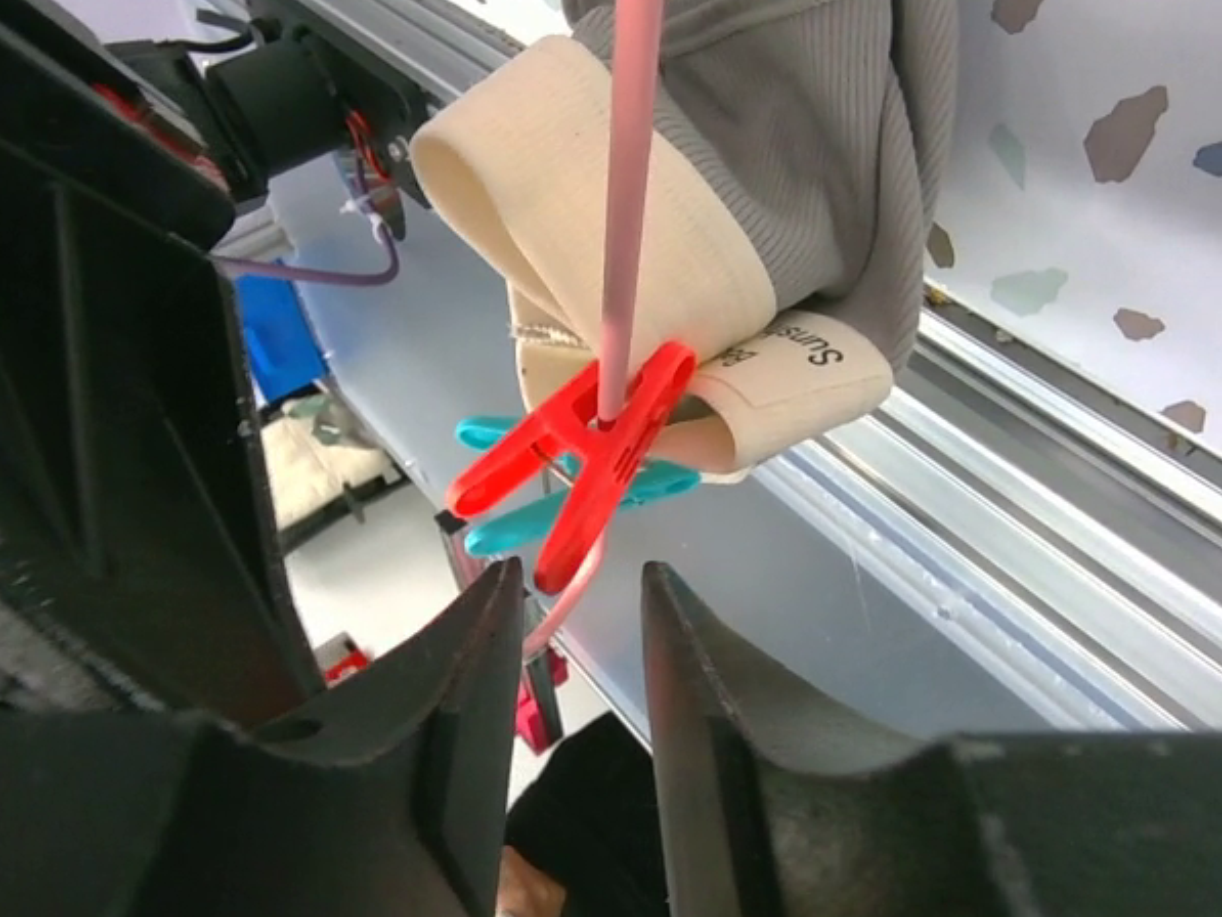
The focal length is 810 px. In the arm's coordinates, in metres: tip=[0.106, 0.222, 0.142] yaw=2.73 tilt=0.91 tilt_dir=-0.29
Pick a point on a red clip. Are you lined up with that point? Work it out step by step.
Red clip: pixel (559, 428)
Spot straight below the gripper: (1011, 265)
Offset right in the picture ≈ -0.014 m
Offset up in the picture ≈ 0.023 m, after correcting for the viewing angle (in raw pixels, the point is below the landing spot)
Picture right, in the arm's axes = (cos(yaw), sin(yaw)) = (cos(2.73), sin(2.73)) = (-0.916, 0.400)
Picture up, in the arm's axes = (-sin(yaw), cos(yaw)) = (-0.400, -0.916)
Move = offset right × picture right + offset up × picture up = -0.014 × (-0.916, 0.400) + 0.023 × (-0.400, -0.916) = (0.004, -0.027) m
New position = tip + move = (0.106, 0.222) + (0.004, -0.027) = (0.110, 0.195) m
Length of the move = √(0.004² + (-0.027)²) = 0.027 m
Lined up (within 0.02 m)? 0.027 ≥ 0.02, so no
